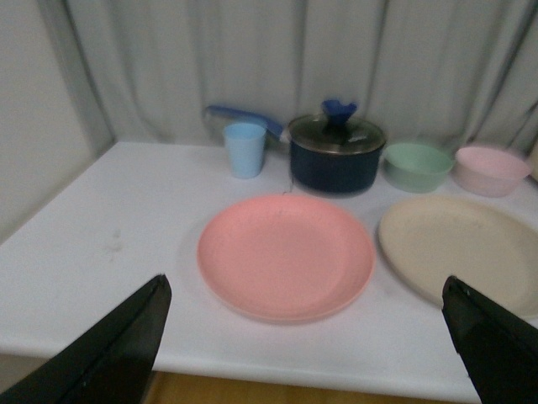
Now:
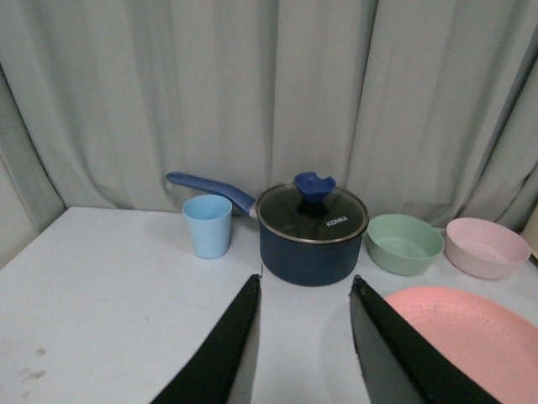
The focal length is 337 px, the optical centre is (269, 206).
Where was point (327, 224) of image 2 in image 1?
[349, 140]
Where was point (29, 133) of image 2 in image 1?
[88, 68]
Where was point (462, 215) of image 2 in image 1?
[472, 144]
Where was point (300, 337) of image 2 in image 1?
[326, 230]
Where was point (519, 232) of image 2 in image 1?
[524, 162]
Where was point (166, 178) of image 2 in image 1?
[206, 110]
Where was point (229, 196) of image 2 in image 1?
[263, 124]
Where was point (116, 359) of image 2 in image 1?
[176, 241]
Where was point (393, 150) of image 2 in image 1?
[410, 80]
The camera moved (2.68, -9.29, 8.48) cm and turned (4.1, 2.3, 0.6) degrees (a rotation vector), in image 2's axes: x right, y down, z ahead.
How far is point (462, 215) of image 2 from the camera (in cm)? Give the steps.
Same point in image 1: (472, 144)
Lens distortion: small
Without the rotation = (472, 144) rotated by (-4.1, -2.3, -0.6) degrees = (451, 168)
Parallax in y = 168 - 215 = -47 px
Pixels from centre = 168 - 206 = -38 px
Depth = (focal length * move down - pixels from centre * move ahead) / parallax = (337 * (-9.29) - (-38) * 8.48) / (-47) = (-3130.73 - (-322.24)) / (-47) = -2808.49 / (-47) = 59.8 cm
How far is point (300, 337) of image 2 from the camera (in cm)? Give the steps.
Same point in image 1: (326, 230)
Lens distortion: small
Without the rotation = (326, 230) rotated by (-4.1, -2.3, -0.6) degrees = (313, 254)
Parallax in y = 254 - 337 = -83 px
Pixels from centre = 254 - 206 = 48 px
Depth = (focal length * move down - pixels from centre * move ahead) / parallax = (337 * (-9.29) - 48 * 8.48) / (-83) = (-3130.73 - 407.04) / (-83) = -3537.77 / (-83) = 42.6 cm
